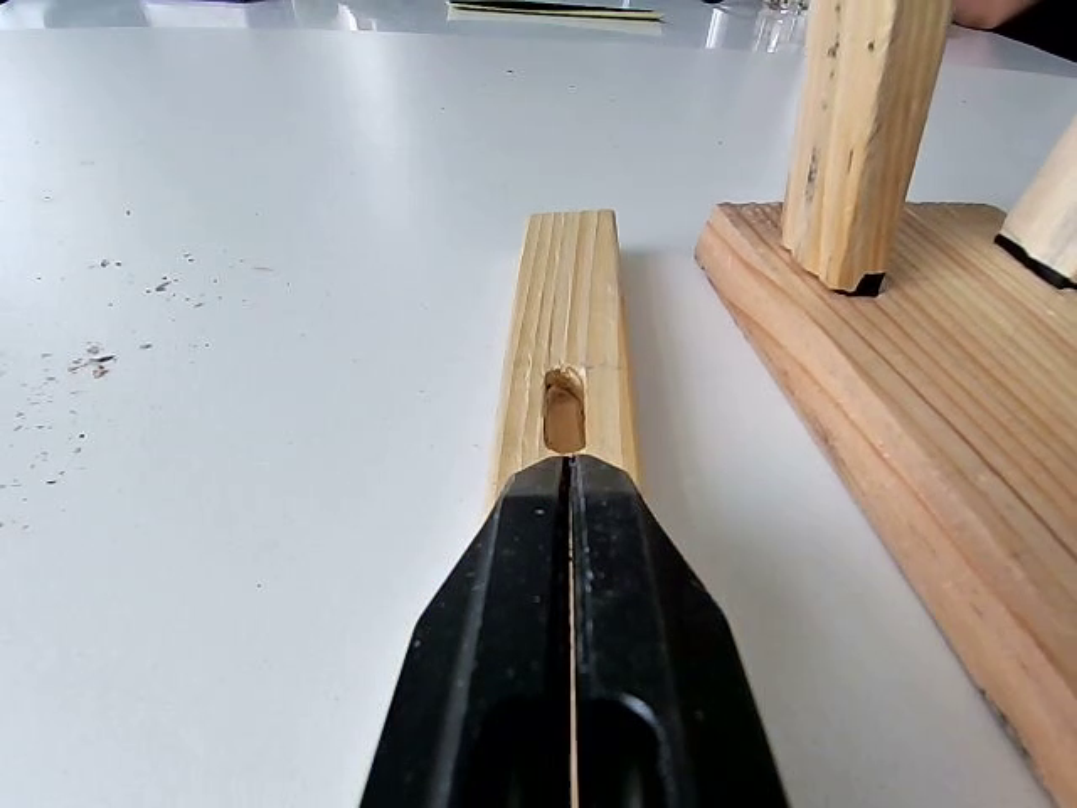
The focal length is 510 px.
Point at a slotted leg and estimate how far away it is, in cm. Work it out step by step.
Location: (566, 318)
Opposite edges: (506, 359), (627, 348)
Span in the image = √((627 − 506)² + (359 − 348)²) = 121 px
Physical span ≈ 3.3 cm
Depth = focal length × physical span / span in the image = 510 × 3.3 / 121 = 13.9 cm
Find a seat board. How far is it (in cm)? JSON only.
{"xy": [909, 386], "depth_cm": 13.7}
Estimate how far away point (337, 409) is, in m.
0.145
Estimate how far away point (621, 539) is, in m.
0.071
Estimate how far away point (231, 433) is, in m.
0.137
